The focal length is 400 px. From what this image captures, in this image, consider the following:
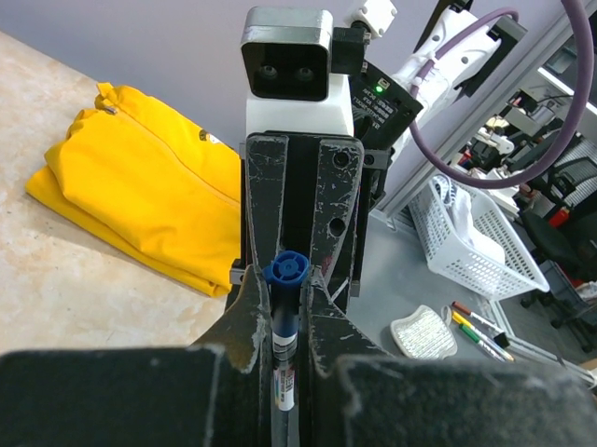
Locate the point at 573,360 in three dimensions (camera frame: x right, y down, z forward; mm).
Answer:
(2061, 1034, 3054)

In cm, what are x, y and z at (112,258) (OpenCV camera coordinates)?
(-21.2, 4.0, 45.1)

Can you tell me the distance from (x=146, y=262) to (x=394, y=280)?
1.475 ft

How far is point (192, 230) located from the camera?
1.621 ft

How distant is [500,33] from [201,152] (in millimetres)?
413

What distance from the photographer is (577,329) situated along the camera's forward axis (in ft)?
11.287

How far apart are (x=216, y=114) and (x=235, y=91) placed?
61 millimetres

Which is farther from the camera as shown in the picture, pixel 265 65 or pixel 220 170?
pixel 220 170

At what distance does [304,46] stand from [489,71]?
341 millimetres

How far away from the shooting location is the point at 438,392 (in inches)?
1.42

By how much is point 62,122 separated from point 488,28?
1.798 ft

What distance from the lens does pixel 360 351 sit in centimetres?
8.0

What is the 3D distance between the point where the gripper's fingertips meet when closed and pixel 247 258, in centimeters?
9.5

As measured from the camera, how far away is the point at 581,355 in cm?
322.2

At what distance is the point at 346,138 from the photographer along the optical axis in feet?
0.672

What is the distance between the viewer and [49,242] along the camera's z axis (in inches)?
16.60

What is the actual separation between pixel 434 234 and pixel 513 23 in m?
0.503

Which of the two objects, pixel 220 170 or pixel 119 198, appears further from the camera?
pixel 220 170

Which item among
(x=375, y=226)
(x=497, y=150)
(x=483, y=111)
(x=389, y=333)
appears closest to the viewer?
(x=389, y=333)

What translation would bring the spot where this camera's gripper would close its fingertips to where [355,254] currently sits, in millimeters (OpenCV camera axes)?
(36, -2, 75)

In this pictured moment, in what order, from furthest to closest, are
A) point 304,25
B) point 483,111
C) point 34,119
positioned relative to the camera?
point 483,111
point 34,119
point 304,25

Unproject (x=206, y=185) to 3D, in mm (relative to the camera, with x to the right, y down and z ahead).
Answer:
(-132, -54, 573)

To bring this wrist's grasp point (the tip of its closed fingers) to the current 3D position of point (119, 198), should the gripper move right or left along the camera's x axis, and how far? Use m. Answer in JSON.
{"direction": "left", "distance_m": 0.199}

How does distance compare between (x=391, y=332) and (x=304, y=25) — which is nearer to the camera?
(x=304, y=25)

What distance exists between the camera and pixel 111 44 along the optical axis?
2.302 ft

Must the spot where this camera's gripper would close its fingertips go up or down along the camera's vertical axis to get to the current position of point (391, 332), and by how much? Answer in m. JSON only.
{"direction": "down", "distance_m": 0.150}

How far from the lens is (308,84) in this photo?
0.203 metres
